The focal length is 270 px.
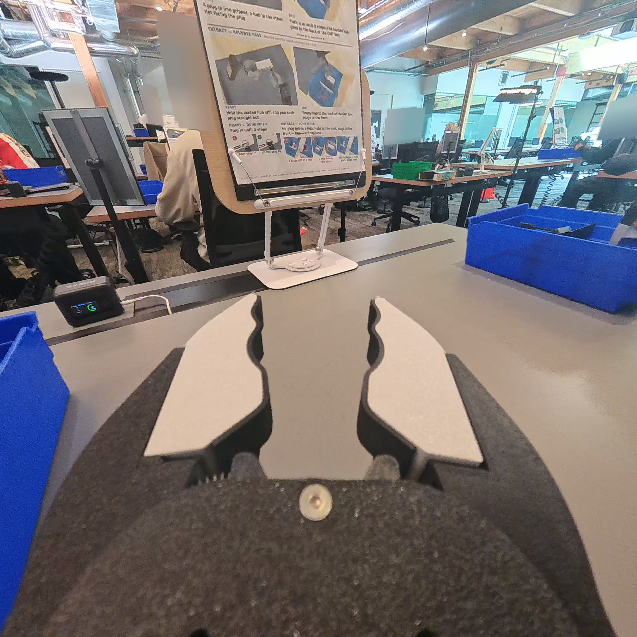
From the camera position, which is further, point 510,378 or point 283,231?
point 283,231

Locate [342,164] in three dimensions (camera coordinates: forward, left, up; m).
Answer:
(0.535, -0.049, 0.309)

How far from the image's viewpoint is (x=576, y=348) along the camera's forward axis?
0.356 m

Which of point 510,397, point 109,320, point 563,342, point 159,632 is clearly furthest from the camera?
point 109,320

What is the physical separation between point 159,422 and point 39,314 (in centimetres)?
61.1

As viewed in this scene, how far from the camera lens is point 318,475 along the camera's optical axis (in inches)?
8.96

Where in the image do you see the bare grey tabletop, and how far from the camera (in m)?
(482, 362), 0.340 m

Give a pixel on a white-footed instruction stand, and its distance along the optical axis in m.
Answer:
(303, 265), 0.609 m

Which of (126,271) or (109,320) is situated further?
(126,271)

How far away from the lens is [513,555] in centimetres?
4.4

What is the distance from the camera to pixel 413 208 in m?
4.800

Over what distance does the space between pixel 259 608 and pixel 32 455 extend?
11.35 inches

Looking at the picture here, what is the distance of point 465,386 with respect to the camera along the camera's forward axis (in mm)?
79

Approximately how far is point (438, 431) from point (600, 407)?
1.122ft

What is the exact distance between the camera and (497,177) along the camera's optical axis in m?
2.748

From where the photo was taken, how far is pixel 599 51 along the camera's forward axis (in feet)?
15.526

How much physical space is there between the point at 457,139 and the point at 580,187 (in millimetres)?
1974

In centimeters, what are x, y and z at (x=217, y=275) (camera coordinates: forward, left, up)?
(60.1, 22.6, 9.6)

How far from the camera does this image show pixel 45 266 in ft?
5.132
